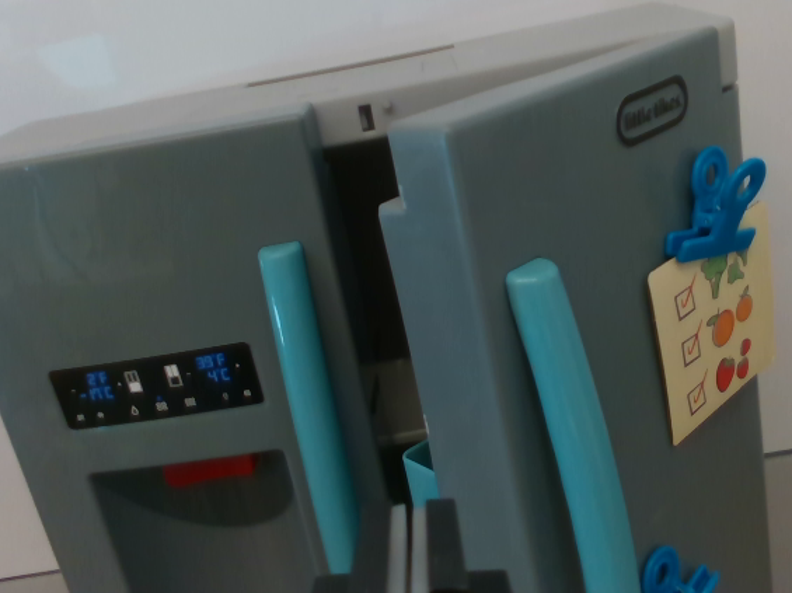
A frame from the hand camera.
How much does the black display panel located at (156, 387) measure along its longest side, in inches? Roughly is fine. Looks like 3in.
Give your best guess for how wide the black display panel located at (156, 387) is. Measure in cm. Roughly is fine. 3cm wide.
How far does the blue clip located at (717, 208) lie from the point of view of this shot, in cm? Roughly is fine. The camera is 33cm from the blue clip located at (717, 208).
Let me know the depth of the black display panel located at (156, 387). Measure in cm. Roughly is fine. Roughly 36cm from the viewpoint.
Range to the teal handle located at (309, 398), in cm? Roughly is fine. The camera is 34cm from the teal handle located at (309, 398).
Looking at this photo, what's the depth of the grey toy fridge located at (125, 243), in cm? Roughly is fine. The grey toy fridge located at (125, 243) sits about 35cm away.
